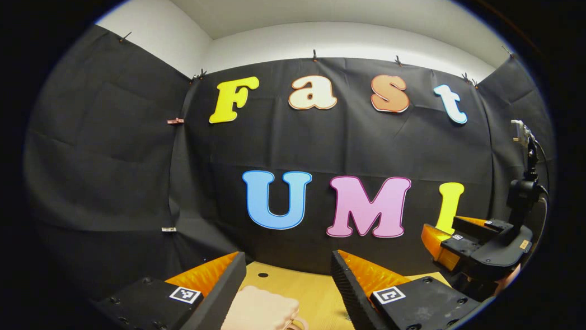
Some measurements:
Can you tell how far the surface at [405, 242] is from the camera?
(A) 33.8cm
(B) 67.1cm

B

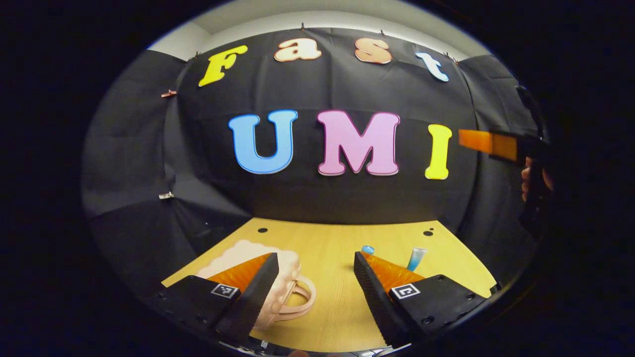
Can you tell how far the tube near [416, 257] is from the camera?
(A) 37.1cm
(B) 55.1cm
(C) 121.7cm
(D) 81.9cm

A

